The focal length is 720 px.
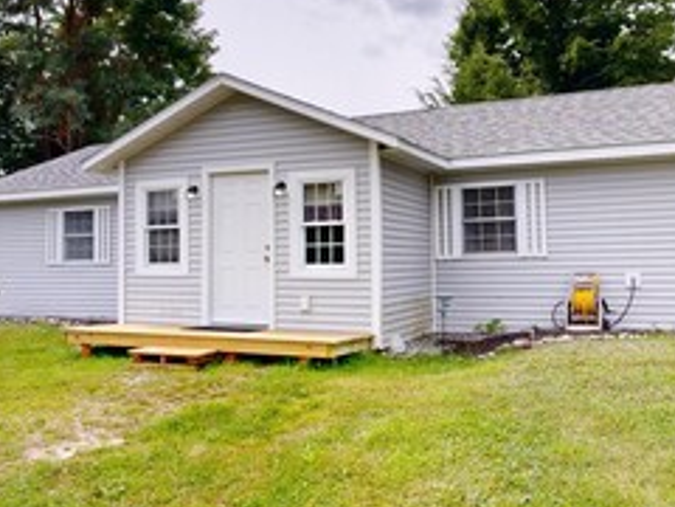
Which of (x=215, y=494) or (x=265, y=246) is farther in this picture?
(x=265, y=246)

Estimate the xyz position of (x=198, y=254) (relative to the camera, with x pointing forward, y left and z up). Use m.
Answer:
(9.50, 1.91, -0.02)

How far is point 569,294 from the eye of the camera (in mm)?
10140

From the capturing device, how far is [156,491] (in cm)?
422

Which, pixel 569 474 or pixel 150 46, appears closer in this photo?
pixel 569 474

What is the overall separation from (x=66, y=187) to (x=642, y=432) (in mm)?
10364

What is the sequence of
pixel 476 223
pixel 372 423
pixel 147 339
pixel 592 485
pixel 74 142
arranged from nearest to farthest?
pixel 592 485
pixel 372 423
pixel 147 339
pixel 476 223
pixel 74 142

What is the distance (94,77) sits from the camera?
22819 millimetres

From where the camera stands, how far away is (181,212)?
956cm

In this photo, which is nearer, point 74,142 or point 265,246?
point 265,246

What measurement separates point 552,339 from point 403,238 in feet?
7.18

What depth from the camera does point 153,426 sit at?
565 centimetres

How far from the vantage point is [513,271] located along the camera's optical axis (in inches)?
409

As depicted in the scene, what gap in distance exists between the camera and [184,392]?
22.4ft

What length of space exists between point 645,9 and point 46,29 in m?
19.4

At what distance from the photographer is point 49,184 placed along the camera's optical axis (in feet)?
42.0

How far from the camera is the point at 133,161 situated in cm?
979

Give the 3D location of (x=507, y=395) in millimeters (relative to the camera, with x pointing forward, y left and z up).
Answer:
(6061, -1327, -1145)

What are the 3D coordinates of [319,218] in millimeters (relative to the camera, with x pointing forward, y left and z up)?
(8931, 286, 438)

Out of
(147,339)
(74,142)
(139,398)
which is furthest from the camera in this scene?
(74,142)

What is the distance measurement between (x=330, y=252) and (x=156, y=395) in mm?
3037

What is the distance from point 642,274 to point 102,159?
24.0 ft

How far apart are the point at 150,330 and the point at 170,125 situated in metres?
2.72
